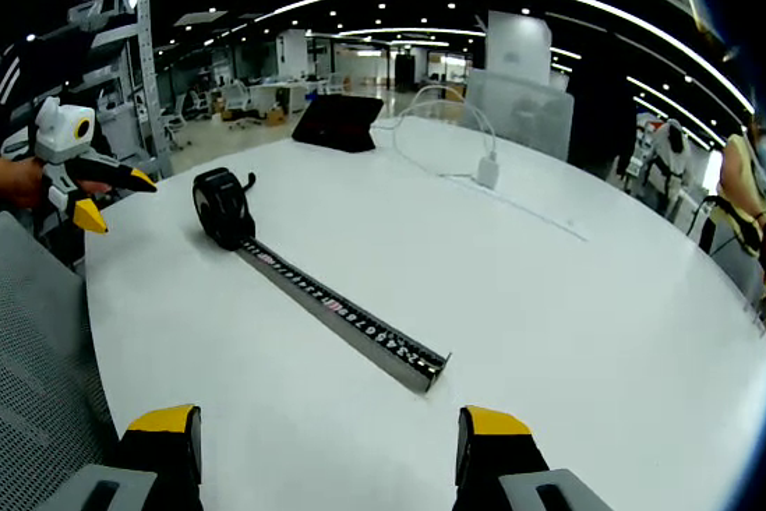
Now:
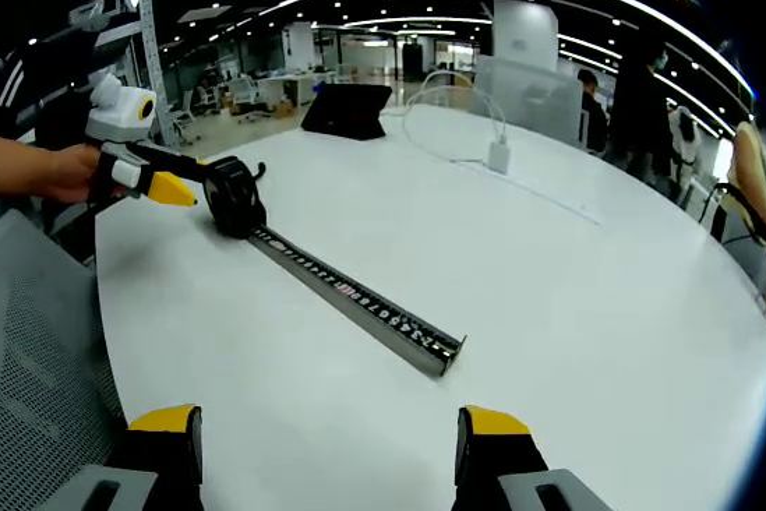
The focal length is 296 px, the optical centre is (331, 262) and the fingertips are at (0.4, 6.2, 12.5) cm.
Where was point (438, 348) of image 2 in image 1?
[423, 364]
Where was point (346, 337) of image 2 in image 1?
[333, 351]
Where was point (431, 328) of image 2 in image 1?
[417, 345]
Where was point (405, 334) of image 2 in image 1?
[391, 350]
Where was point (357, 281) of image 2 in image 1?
[344, 297]
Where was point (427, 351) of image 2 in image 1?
[413, 367]
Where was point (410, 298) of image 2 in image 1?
[395, 313]
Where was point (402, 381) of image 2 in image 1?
[388, 396]
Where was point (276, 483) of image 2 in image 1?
[268, 490]
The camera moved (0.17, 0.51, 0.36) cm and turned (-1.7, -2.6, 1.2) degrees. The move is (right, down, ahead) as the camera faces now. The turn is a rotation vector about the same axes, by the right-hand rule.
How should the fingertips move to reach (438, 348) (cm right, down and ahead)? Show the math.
Same point in image 1: (423, 364)
Lens distortion: small
Without the rotation = (423, 364) rotated by (1.7, 2.6, -1.2) degrees = (439, 354)
Parallax in y = 354 − 348 = 6 px, too small to triangulate
Depth ≈ 18.4 cm
Right of the camera ≈ 7.2 cm
Down from the camera ≈ 5.8 cm
Offset = (right, down, depth) − fingertips = (7.2, 5.8, 18.4) − (0.4, 6.2, 12.5) = (6.8, -0.4, 5.9) cm
If I closed now, would that point be between the fingertips? no
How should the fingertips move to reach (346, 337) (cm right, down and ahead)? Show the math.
Same point in image 1: (333, 351)
Lens distortion: small
Without the rotation = (333, 351) rotated by (1.7, 2.6, -1.2) degrees = (348, 341)
Parallax in y = 341 − 337 = 4 px, too small to triangulate
Depth ≈ 21.3 cm
Right of the camera ≈ 1.2 cm
Down from the camera ≈ 5.5 cm
Offset = (right, down, depth) − fingertips = (1.2, 5.5, 21.3) − (0.4, 6.2, 12.5) = (0.8, -0.7, 8.8) cm
If I closed now, would that point be between the fingertips? no
